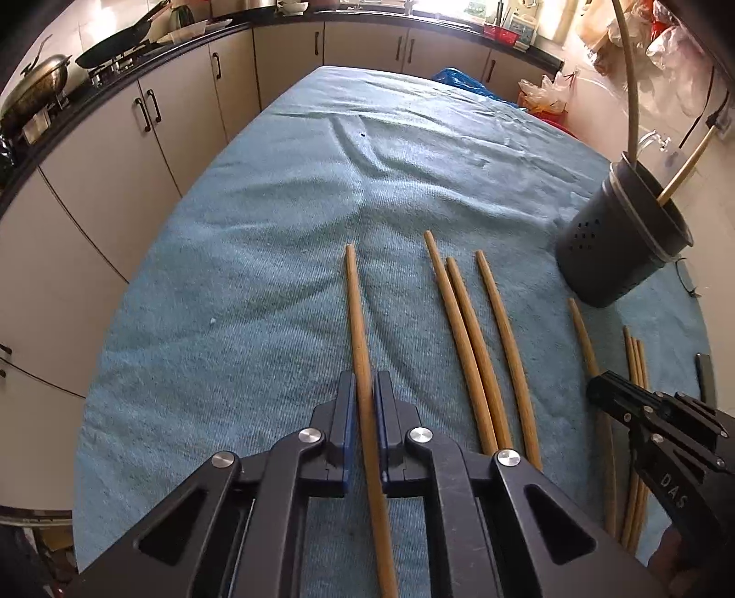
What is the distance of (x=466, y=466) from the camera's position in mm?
64

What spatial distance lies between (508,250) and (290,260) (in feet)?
0.485

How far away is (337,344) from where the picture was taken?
0.138 m

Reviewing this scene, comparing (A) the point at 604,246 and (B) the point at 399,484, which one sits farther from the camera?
(A) the point at 604,246

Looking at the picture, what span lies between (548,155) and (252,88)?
56.16 inches

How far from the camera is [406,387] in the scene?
0.433 ft

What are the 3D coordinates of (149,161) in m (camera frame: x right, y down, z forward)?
(-0.684, -0.460, 0.611)

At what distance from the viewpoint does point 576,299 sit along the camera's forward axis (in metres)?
0.170

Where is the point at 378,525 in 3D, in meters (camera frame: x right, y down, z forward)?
(0.006, 0.097, 0.098)

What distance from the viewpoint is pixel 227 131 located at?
3.254 feet

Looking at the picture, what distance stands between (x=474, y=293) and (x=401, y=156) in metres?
0.139

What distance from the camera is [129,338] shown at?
0.121 m

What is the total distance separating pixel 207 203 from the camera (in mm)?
173

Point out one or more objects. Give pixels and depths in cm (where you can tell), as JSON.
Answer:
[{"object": "holder", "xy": [620, 239]}, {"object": "blue cloth", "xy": [276, 221], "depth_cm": 17.0}]

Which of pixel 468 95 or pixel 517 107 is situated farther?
pixel 517 107

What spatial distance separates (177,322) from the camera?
0.131m
